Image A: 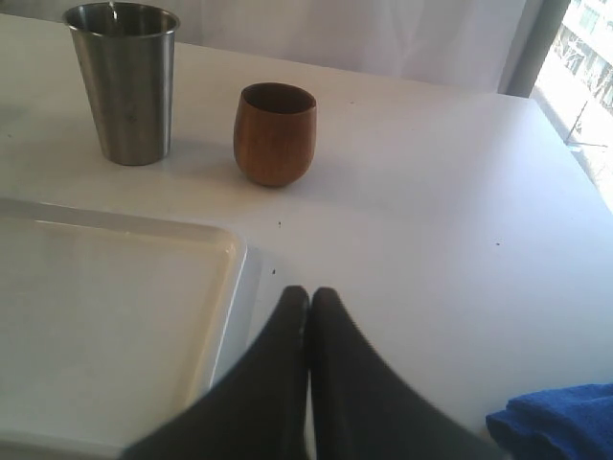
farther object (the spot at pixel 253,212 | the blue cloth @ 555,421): the spot at pixel 253,212
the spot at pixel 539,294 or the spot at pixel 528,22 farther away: the spot at pixel 528,22
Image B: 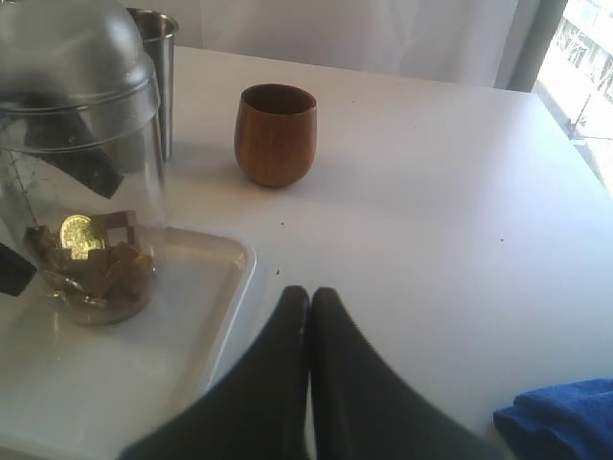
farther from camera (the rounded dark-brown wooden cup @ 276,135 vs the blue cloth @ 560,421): the rounded dark-brown wooden cup
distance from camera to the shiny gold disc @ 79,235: 263 millimeters
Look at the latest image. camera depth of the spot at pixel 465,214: 434 millimeters
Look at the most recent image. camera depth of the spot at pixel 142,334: 296 millimeters
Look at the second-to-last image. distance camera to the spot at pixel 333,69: 735 millimeters
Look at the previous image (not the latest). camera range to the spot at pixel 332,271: 358 millimeters
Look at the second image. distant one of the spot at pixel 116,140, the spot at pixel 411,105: the spot at pixel 411,105
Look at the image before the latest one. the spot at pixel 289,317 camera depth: 99 millimeters
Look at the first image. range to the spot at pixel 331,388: 75 millimeters
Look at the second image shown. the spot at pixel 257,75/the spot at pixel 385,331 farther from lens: the spot at pixel 257,75
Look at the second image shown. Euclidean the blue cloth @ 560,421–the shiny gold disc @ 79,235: 271 millimeters
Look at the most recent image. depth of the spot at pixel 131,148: 247 millimeters
